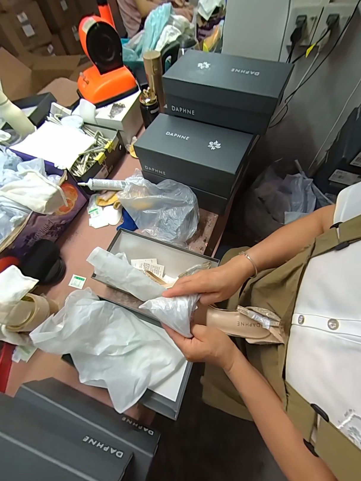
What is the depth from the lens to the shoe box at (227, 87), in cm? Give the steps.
Edges: (162, 81), (281, 99)
Actual size across the line of sight ≈ 33.4 cm
Apparent size = √((281 - 162)² + (99 - 81)²) = 120 px
Focal length ≈ 190 px
Depth = focal length × actual size / apparent size = 190 × 33.4 / 120 = 52.9 cm
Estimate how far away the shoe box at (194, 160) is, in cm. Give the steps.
Edges: (137, 139), (239, 170)
Actual size across the line of sight ≈ 32.1 cm
Apparent size = √((239 - 137)² + (170 - 139)²) = 107 px
Depth = focal length × actual size / apparent size = 190 × 32.1 / 107 = 57.0 cm
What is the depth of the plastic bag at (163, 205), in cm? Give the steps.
Edges: (117, 193), (198, 222)
Actual size across the line of sight ≈ 27.6 cm
Apparent size = √((198 - 117)² + (222 - 193)²) = 86 px
Depth = focal length × actual size / apparent size = 190 × 27.6 / 86 = 61.0 cm
